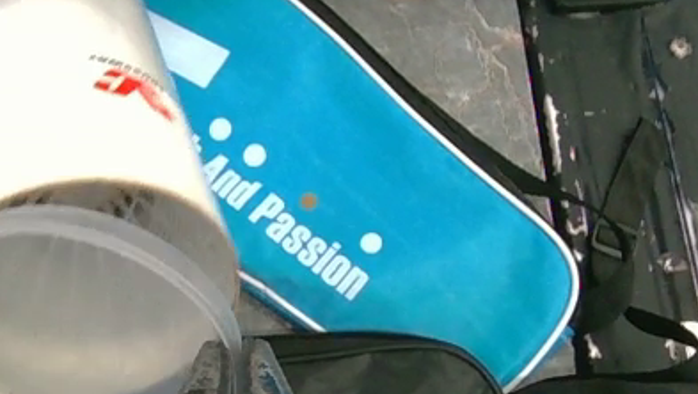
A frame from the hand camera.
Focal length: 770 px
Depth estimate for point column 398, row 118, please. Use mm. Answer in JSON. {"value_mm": 395}
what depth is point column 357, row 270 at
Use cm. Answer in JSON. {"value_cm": 37.5}
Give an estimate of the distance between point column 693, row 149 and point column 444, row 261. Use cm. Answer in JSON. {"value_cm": 16.3}
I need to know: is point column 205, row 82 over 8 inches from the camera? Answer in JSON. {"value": true}
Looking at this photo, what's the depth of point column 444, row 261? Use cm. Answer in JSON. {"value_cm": 37.3}
